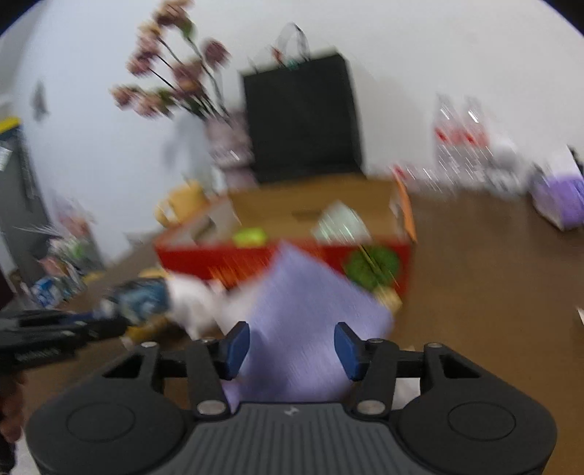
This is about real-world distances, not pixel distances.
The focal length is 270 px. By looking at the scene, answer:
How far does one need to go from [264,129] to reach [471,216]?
1.579 ft

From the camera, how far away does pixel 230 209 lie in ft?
1.744

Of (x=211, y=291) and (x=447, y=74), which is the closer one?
(x=211, y=291)

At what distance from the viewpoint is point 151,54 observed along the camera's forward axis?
40.9 centimetres

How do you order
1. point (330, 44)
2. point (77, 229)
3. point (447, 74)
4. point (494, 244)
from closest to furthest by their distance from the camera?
point (494, 244)
point (447, 74)
point (330, 44)
point (77, 229)

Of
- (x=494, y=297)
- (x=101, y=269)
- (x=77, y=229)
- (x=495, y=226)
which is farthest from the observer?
(x=101, y=269)

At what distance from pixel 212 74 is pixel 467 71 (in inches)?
27.27

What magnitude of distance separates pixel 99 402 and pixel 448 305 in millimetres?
293

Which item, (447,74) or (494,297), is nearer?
(494,297)

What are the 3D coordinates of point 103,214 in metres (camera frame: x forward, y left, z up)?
(1.287, 1.101, 0.289)

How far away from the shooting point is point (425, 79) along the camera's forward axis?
0.462 metres

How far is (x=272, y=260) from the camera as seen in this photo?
296mm

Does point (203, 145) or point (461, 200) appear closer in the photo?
point (461, 200)

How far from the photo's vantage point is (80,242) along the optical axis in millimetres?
1366

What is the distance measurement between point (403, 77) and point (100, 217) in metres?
1.646

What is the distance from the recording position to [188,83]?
0.480m

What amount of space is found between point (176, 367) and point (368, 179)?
42.5 cm

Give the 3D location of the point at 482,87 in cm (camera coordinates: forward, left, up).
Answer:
(40.6, -43.3, 40.3)

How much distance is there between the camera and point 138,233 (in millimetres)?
1215

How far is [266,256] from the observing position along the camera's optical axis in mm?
296

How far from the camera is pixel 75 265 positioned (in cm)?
139.9

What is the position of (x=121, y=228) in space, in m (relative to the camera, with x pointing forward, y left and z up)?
(1.270, 0.940, 0.191)

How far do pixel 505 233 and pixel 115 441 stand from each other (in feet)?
1.621
